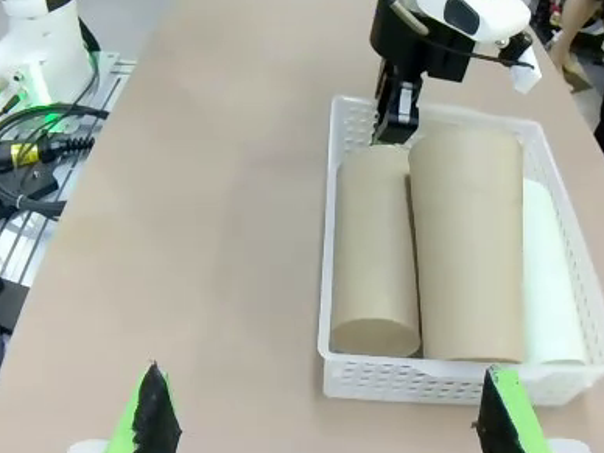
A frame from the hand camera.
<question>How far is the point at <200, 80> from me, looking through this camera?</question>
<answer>65.0 centimeters, roughly.</answer>
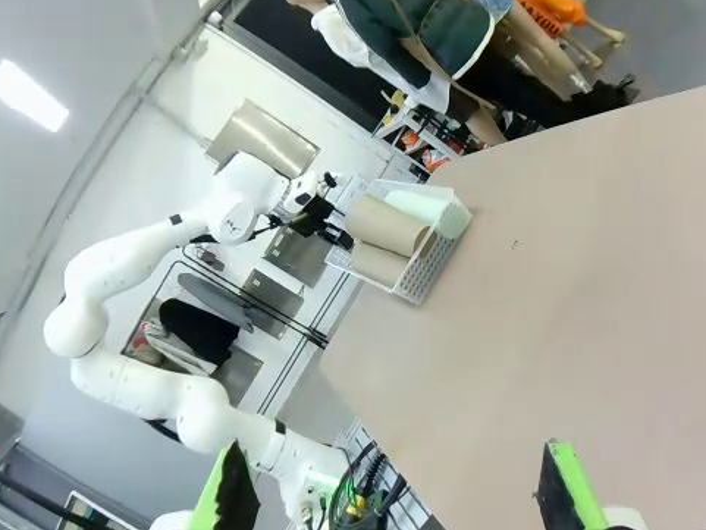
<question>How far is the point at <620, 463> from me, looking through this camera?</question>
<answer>37.5 centimeters, roughly.</answer>
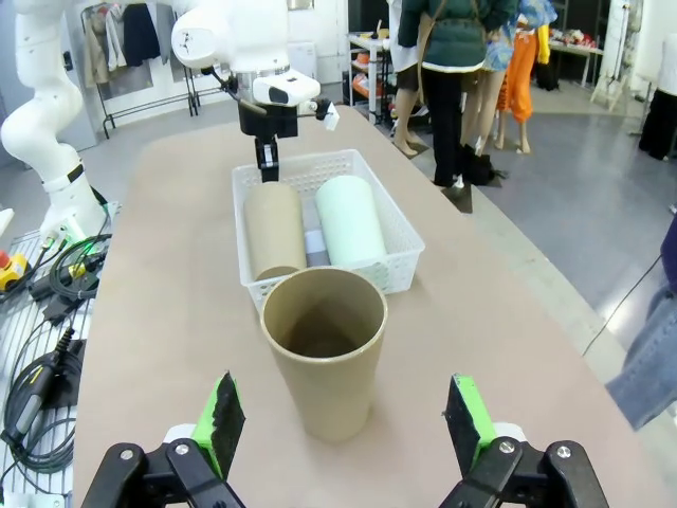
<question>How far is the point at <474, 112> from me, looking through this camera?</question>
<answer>213.9 centimeters, roughly.</answer>
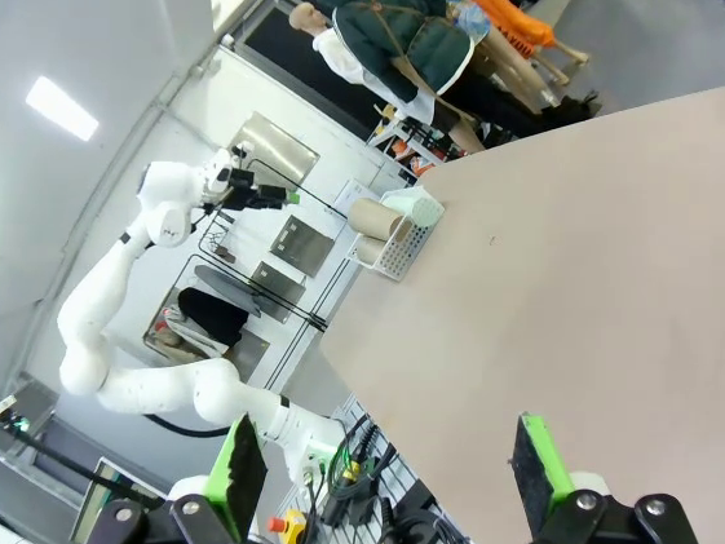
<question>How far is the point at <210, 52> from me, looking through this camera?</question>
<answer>394.4 centimeters, roughly.</answer>
